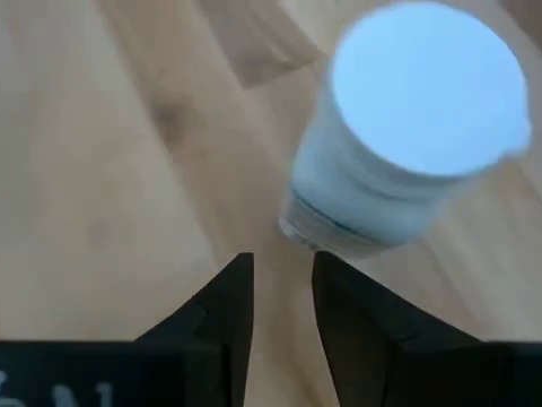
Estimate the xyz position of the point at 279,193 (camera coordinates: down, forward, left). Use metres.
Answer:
(-0.004, 0.157, -0.003)

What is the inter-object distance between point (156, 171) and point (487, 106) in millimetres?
124

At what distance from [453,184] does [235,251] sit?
0.092 m

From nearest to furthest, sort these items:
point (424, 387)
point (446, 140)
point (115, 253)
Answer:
point (424, 387) → point (446, 140) → point (115, 253)

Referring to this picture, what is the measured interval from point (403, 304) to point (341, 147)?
35 millimetres

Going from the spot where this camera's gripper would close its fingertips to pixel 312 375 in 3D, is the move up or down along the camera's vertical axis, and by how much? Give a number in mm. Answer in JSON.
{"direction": "down", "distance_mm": 46}

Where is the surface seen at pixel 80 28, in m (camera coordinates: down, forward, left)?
(-0.087, 0.175, 0.094)

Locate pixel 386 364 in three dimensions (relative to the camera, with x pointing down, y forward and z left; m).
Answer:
(0.027, 0.062, -0.019)

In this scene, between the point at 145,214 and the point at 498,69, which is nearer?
the point at 498,69

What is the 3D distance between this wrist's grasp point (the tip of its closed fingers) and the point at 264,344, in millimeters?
48

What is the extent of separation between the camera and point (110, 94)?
167 millimetres

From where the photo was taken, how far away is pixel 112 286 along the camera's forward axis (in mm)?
144

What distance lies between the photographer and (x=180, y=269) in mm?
147

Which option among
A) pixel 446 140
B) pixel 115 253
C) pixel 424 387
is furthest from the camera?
pixel 115 253

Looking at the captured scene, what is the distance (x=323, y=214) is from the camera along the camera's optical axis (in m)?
0.103

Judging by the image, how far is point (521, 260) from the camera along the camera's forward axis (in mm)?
154

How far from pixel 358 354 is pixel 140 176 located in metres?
0.119

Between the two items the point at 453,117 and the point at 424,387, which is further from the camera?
the point at 453,117

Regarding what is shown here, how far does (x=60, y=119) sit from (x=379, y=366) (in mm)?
166

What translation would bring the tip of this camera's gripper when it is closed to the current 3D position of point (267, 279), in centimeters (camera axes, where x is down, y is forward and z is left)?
(1.1, 3.8, 0.5)

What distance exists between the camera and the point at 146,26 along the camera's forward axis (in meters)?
0.177

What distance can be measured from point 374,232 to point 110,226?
108 millimetres

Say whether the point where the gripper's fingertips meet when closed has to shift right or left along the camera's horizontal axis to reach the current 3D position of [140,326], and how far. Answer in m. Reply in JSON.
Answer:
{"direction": "left", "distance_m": 0.055}

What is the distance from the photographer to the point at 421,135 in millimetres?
76

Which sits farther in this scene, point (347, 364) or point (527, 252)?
point (527, 252)

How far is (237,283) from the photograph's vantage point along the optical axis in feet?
0.267

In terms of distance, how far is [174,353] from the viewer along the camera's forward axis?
1.36 inches
